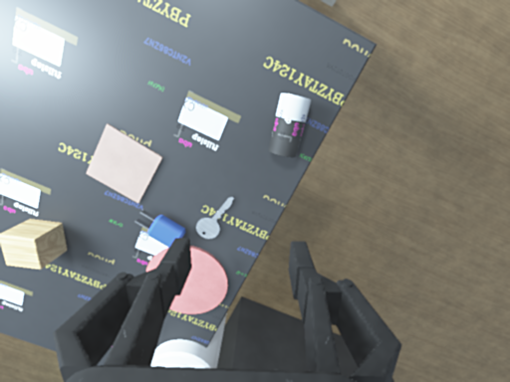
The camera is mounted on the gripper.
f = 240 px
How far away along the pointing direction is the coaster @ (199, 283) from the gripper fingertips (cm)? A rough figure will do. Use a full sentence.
The coaster @ (199, 283) lies ahead of the gripper tips, along the gripper axis, by 10cm.

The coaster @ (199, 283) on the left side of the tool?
Yes

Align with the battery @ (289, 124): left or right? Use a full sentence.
Aligning the TCP with the battery @ (289, 124) requires a shift to the right.

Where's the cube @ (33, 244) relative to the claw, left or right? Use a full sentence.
To center on the cube @ (33, 244), the arm must translate left.

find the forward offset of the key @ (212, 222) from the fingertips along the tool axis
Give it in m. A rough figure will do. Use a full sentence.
Moving straight along its axis, the tool tip reaches the level of the key @ (212, 222) after 0.10m.

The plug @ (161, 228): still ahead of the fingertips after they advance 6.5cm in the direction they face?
Yes

